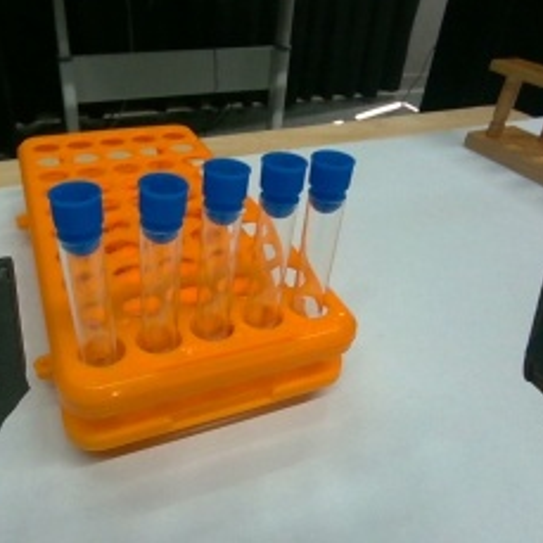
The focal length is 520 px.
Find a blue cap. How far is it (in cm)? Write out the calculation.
Location: (77, 195)
Opposite edges: (74, 181), (74, 252)
Apparent size = 252 - 181 = 71 px
Physical size ≈ 2.2 cm
Depth = focal length × physical size / apparent size = 520 × 2.2 / 71 = 16.1 cm
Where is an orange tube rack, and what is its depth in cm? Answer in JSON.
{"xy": [138, 399], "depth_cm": 19.0}
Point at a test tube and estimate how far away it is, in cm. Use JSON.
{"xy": [226, 171], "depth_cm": 17.4}
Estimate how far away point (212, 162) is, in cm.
17.8
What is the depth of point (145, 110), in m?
2.26
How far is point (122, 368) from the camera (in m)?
0.19
